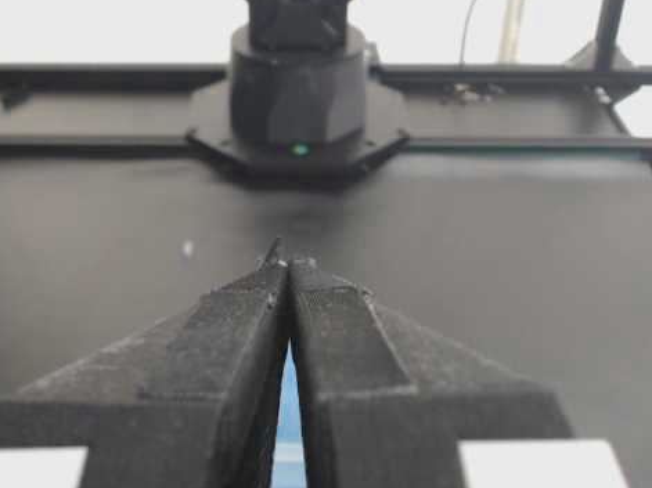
> Estimate how far from the lens point x=475, y=162 is.
82.2 centimeters
> Estimate how far from the lens point x=572, y=361 is.
56.9 centimeters
> Estimate how far from the lens point x=146, y=156 is.
82.1 centimeters
> Estimate how far from the lens point x=133, y=210 is.
72.9 centimeters
> Estimate how far from the lens point x=429, y=137 is.
85.0 centimeters
